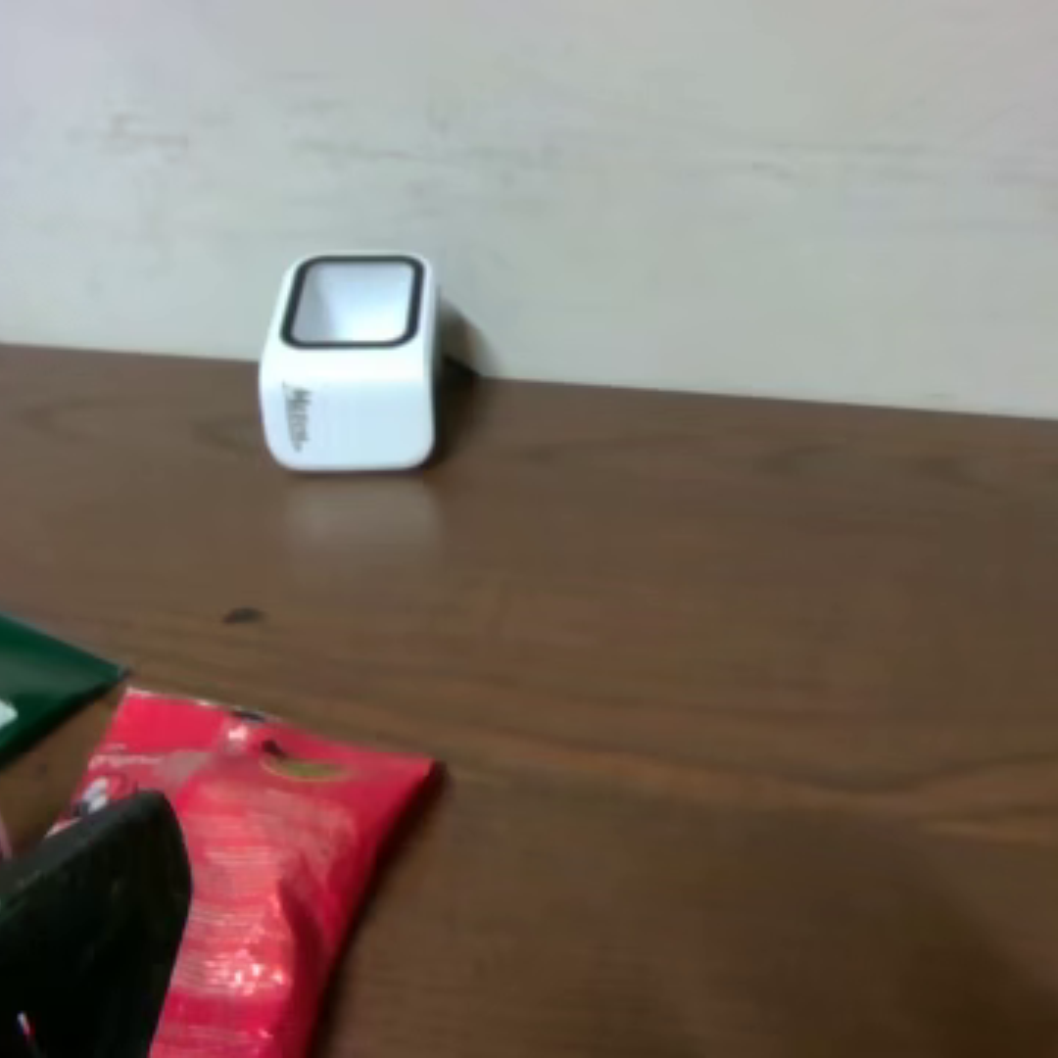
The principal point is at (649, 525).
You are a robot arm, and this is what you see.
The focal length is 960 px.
Provide the 3D position vector of the white barcode scanner in the camera's frame, axes x right, y up, z backward, in centimetres.
Answer:
(-15.1, 8.1, -47.8)
xyz of the red packet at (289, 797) relative to the camera, in centimetres, axes x right, y up, z backward.
Answer:
(-10.3, -7.8, -27.1)
